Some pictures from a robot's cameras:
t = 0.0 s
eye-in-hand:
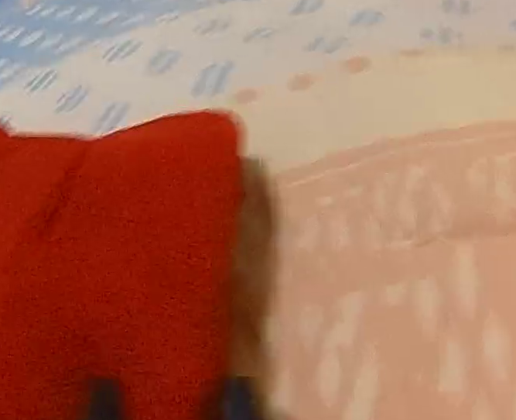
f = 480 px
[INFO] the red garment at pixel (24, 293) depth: 136 mm
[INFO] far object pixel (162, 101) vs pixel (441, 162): Pixel (162, 101)
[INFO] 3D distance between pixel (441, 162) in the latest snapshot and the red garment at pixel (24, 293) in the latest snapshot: 173 mm
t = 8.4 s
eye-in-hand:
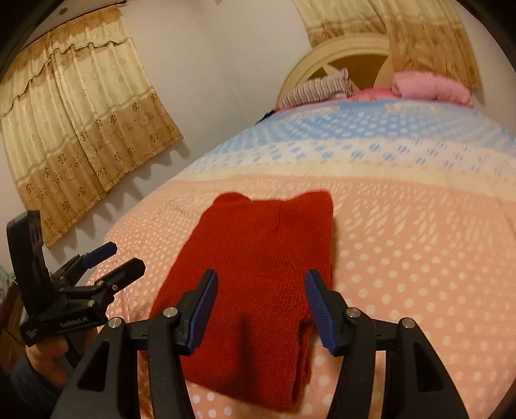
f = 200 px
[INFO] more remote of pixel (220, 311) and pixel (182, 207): Pixel (182, 207)
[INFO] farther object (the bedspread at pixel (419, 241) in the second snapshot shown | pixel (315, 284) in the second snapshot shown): The bedspread at pixel (419, 241) in the second snapshot shown
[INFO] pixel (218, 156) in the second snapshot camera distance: 822 mm
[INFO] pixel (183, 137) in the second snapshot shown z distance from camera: 1653 mm
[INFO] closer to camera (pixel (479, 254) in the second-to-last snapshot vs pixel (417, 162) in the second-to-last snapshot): Pixel (479, 254) in the second-to-last snapshot
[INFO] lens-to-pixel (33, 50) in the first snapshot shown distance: 461 mm
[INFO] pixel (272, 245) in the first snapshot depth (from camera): 187 mm
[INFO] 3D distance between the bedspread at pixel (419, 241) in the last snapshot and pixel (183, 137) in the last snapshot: 1919 mm
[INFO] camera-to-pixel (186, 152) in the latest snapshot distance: 1722 mm
